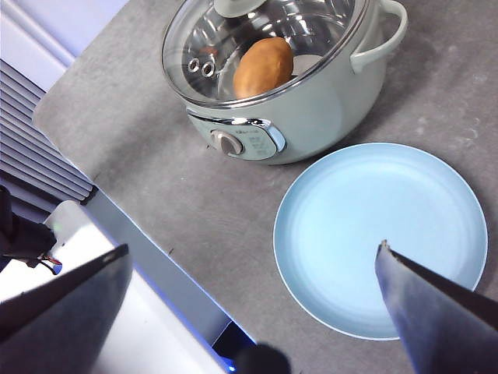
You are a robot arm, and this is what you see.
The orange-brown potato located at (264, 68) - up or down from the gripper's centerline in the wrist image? up
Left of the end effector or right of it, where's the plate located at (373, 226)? right
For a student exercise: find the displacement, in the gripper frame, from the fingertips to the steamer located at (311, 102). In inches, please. right: 2.2 in, then up: 1.0 in, then forward: 9.1 in
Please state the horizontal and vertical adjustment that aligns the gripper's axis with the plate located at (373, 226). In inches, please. right: 4.9 in, then down: 4.0 in
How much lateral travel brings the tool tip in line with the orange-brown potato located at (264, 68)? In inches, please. right: 0.4 in
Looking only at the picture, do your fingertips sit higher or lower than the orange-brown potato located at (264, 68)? lower
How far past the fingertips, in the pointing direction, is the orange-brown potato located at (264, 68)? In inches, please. 11.8 in
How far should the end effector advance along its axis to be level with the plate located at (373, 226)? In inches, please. 8.4 in
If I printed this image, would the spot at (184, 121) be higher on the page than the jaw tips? yes
